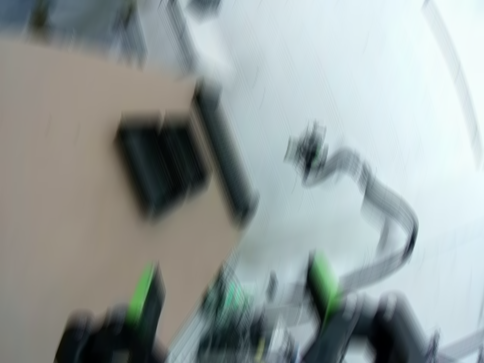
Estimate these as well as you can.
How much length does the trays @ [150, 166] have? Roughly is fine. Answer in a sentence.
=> It's 19 cm long.
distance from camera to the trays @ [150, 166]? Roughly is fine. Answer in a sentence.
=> I'd estimate 55 cm.
